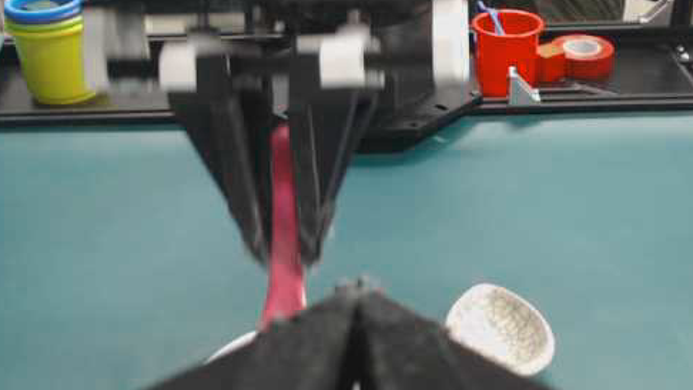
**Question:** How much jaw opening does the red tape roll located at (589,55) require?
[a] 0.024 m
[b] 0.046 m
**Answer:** b

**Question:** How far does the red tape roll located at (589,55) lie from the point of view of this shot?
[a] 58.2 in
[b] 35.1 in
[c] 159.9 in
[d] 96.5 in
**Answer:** b

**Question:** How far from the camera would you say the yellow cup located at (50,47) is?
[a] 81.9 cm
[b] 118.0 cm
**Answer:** a

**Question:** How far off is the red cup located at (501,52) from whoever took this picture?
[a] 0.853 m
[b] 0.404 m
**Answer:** a

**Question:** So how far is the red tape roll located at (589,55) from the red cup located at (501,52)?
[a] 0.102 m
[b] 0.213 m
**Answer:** a

